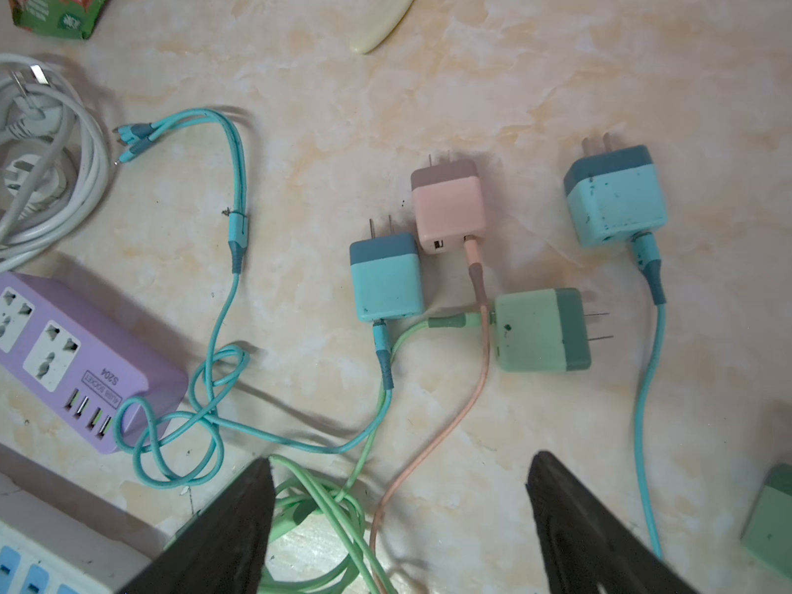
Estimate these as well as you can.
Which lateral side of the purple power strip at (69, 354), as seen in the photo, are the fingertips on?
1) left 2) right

2

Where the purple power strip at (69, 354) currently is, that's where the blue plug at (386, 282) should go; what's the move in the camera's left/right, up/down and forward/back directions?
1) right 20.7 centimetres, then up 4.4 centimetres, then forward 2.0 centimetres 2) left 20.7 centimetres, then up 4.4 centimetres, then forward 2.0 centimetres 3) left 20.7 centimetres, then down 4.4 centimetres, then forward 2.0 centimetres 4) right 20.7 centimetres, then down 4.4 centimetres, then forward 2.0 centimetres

3

